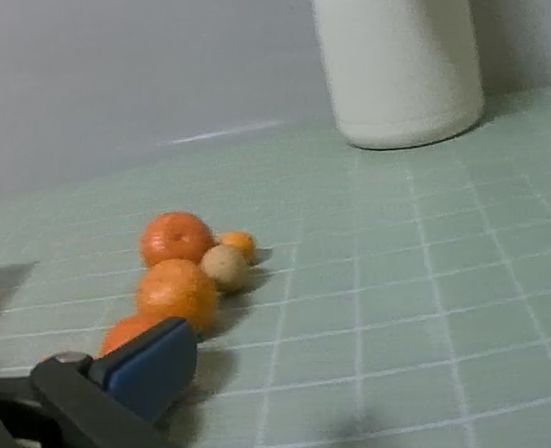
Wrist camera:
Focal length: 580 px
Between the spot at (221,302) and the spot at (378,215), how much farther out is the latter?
4.9 centimetres

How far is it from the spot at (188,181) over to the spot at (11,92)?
29.9 centimetres

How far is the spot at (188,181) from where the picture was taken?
54.7 centimetres

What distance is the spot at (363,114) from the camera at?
47.8 centimetres

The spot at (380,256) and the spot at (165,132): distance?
39.2 centimetres

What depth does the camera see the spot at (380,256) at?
32.3 centimetres

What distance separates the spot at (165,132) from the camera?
64.9 centimetres

